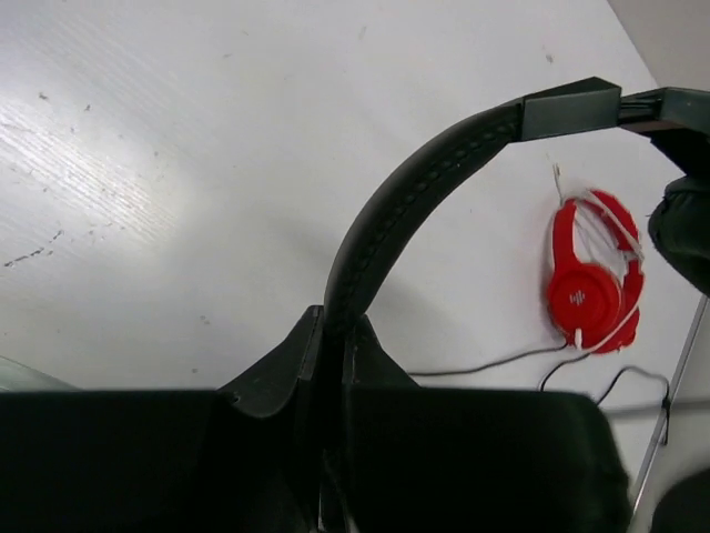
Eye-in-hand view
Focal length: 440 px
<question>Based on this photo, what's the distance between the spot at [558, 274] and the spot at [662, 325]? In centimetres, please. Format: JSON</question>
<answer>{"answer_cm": 32.3}</answer>
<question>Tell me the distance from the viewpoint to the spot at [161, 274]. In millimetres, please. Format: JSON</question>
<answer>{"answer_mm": 330}</answer>
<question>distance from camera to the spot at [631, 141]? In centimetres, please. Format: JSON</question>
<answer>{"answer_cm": 62.2}</answer>
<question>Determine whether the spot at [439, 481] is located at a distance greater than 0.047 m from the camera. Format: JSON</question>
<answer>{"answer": false}</answer>
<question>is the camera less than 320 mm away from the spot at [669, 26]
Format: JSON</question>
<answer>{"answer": false}</answer>
